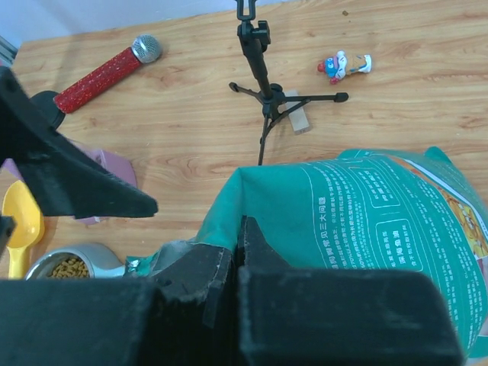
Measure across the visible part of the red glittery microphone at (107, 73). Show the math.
Real size: about 23.4 cm
Edge pixels: (58, 107), (157, 41)
Size in the image = sqrt((157 - 58)^2 + (107 - 41)^2) = 119 px
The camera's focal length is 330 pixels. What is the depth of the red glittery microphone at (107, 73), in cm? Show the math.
Depth = focal length * real size / size in the image = 330 * 23.4 / 119 = 64.9 cm
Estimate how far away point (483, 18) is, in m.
0.501
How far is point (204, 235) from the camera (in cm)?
11.5
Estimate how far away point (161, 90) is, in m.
0.620
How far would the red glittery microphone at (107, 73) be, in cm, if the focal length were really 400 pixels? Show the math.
Depth = focal length * real size / size in the image = 400 * 23.4 / 119 = 78.7 cm
